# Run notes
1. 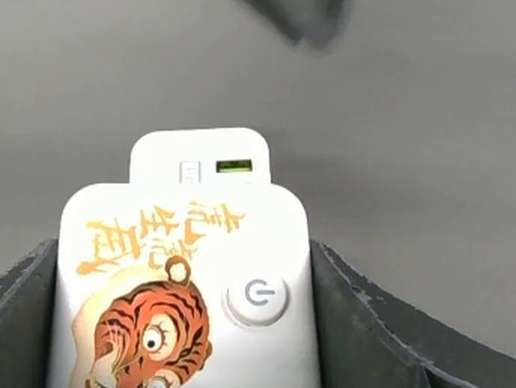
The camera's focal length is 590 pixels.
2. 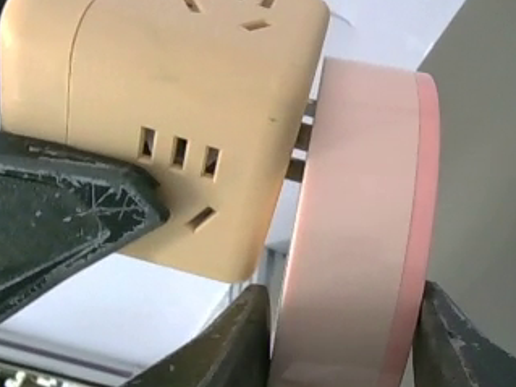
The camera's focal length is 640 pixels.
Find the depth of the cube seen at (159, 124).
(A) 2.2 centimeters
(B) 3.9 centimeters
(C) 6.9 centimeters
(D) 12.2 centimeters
(D)

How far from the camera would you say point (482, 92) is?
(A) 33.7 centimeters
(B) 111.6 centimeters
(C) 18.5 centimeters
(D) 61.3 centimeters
(A)

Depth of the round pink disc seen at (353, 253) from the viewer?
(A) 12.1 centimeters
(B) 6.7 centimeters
(A)

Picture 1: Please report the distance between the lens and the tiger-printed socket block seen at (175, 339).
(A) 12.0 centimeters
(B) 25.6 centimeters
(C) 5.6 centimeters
(A)

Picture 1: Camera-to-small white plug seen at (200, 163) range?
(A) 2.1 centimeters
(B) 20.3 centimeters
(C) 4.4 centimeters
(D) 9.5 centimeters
(B)

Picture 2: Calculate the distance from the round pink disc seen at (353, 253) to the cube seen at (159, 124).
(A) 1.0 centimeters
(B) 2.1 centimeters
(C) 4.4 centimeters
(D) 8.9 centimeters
(C)

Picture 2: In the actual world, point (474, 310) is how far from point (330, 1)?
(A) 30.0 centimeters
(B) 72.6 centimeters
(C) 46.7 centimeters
(A)

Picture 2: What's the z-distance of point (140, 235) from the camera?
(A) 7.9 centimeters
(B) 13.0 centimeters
(B)

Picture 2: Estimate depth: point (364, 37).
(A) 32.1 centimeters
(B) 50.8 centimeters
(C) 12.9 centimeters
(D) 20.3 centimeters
(B)

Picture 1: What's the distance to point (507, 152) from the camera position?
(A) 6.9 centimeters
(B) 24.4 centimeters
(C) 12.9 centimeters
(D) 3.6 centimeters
(B)

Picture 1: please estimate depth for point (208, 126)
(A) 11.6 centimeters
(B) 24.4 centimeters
(B)

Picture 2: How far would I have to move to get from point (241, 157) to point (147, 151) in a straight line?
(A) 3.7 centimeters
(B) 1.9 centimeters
(B)

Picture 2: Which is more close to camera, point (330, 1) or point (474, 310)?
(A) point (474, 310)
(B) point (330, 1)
(A)

